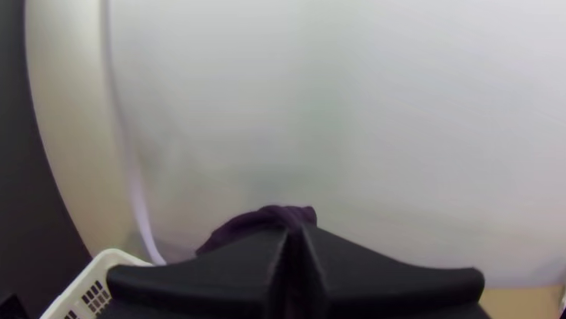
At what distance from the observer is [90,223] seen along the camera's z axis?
0.883m

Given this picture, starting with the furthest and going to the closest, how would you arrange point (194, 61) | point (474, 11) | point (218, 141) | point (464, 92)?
point (218, 141) → point (194, 61) → point (464, 92) → point (474, 11)

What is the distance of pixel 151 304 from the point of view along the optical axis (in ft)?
0.131

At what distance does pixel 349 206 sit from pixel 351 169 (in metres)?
0.095

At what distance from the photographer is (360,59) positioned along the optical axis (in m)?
0.425

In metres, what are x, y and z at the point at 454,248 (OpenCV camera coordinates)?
(0.444, 0.232, 0.557)

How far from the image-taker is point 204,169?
605 mm

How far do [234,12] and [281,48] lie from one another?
11.2 centimetres

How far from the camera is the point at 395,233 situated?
22.74 inches

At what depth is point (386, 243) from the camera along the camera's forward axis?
1.955ft

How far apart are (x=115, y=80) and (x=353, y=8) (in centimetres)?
56.4

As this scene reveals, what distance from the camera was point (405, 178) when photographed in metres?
0.509

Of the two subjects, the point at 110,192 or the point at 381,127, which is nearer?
the point at 381,127

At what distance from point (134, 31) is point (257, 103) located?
340 millimetres

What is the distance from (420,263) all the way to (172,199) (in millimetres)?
690

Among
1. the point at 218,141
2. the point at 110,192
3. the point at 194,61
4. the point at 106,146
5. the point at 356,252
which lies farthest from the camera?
the point at 110,192

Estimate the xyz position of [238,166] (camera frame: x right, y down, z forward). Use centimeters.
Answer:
(-9.8, 1.6, 58.1)

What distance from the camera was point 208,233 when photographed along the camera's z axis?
2.324 feet

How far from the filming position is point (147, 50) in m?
0.498

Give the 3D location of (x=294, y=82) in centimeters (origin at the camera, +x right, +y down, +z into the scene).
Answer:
(2.0, -14.0, 47.2)

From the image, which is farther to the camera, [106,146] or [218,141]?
[106,146]

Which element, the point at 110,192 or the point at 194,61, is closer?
the point at 194,61

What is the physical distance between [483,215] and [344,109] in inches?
17.18
